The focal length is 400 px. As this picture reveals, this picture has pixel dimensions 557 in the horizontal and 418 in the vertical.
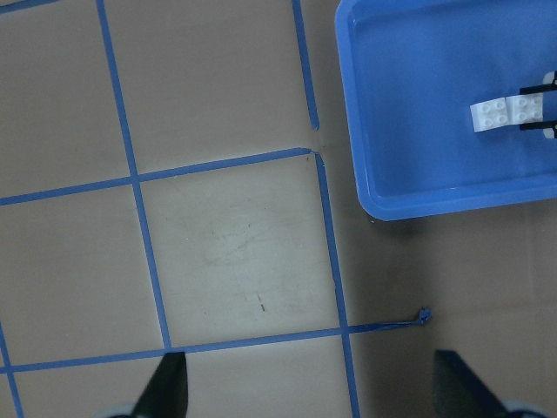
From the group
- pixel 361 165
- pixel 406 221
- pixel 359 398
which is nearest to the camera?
pixel 361 165

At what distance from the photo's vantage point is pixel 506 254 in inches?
19.78

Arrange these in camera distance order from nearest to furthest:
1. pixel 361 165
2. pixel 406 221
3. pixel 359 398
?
pixel 361 165, pixel 406 221, pixel 359 398

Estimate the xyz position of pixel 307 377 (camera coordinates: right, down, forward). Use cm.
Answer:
(3.6, 22.5, 54.4)

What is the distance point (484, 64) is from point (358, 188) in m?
0.209

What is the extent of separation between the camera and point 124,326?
1.823 ft

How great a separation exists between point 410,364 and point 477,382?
0.451 m

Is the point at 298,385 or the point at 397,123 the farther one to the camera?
the point at 298,385

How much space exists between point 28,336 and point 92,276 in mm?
135

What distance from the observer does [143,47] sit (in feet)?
1.662

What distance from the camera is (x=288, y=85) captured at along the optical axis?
0.498 m

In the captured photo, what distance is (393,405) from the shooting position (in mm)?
539

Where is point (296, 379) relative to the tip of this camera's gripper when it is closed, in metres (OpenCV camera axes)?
(0.009, 0.170, 0.385)

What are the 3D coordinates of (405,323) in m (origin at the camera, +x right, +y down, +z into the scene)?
(0.161, 0.146, 0.524)

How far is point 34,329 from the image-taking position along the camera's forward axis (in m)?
0.567

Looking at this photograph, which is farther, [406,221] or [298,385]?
[298,385]

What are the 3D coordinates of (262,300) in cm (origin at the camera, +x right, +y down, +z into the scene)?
(-2.4, 11.8, 53.5)

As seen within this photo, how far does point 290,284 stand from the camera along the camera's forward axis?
530 mm

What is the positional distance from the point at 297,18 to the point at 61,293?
47.8 centimetres

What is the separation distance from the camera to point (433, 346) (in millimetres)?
525

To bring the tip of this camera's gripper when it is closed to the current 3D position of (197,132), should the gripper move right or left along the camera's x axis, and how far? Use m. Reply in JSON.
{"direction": "left", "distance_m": 0.119}

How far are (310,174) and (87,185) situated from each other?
29.5 cm

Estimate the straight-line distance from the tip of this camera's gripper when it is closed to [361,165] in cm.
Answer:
34.3

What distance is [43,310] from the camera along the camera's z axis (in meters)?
0.562

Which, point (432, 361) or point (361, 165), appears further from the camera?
point (432, 361)

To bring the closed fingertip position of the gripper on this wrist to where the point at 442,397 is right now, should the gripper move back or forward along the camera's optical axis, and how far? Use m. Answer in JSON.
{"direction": "back", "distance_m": 0.024}

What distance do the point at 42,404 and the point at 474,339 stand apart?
60.9 cm
